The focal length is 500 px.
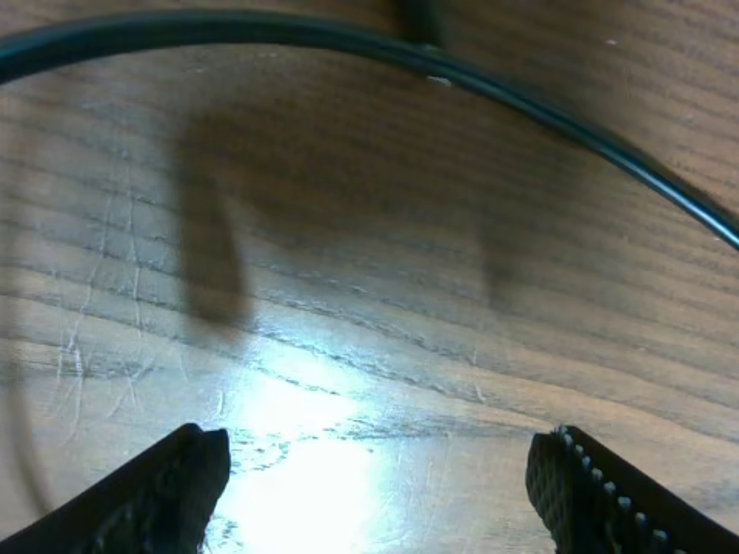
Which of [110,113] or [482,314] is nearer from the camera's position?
[110,113]

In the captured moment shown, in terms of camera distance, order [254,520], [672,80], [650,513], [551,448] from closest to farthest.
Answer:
[650,513] < [551,448] < [672,80] < [254,520]

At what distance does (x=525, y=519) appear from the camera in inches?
5.76

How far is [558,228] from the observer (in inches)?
4.80

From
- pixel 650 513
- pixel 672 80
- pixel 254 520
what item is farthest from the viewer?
pixel 254 520

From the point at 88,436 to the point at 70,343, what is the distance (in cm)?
2.5

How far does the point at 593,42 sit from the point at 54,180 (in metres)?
0.121

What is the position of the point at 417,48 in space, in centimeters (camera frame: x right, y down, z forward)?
(1.0, -4.9, 10.6)

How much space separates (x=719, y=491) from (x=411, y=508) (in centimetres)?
9.9

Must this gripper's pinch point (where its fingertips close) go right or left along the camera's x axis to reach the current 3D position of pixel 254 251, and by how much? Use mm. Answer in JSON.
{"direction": "left", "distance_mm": 27}

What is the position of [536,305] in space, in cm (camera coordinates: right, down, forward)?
(4.3, 0.7, 12.7)

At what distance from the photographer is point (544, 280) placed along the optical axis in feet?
0.411

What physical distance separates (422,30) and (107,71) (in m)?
0.065

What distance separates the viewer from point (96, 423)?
0.122 m

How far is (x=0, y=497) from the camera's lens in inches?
4.91

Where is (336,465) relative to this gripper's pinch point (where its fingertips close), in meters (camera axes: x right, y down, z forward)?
(-0.010, 0.016, 0.038)

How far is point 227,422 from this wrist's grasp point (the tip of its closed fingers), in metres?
0.048

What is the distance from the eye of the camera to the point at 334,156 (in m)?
0.111

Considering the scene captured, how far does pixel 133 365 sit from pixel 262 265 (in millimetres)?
39

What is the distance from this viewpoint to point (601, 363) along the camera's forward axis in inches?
5.29

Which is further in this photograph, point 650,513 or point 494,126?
point 494,126

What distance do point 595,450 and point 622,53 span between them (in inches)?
3.45

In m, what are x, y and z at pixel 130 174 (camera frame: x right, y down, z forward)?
(-0.051, -0.022, 0.107)

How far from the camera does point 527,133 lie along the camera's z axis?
11.4 cm

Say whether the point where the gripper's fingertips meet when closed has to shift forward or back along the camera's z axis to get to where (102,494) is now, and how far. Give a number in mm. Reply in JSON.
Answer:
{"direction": "back", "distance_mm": 28}

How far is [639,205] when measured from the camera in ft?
0.402
